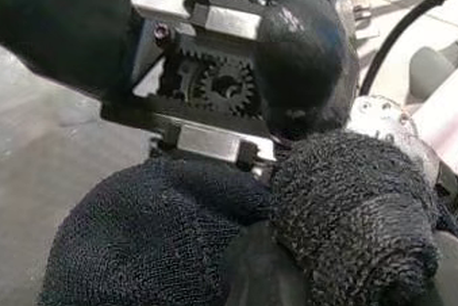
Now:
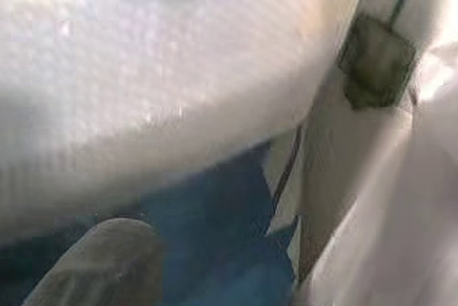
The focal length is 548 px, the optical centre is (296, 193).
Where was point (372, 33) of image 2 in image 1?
hidden
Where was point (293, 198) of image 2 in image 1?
out of view
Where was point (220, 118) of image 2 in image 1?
hidden
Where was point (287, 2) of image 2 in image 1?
hidden
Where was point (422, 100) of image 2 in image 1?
hidden
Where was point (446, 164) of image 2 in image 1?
hidden
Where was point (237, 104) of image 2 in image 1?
hidden
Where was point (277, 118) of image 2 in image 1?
hidden
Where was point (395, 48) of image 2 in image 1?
hidden
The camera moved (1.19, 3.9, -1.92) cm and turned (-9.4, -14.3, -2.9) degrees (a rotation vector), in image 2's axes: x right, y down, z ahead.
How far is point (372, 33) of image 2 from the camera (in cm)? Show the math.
Same point in image 1: hidden, so can't triangulate
Depth by eye: about 58.3 cm
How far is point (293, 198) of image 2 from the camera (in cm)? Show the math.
Same point in image 1: out of view, so can't triangulate
Depth by eye: about 59.5 cm
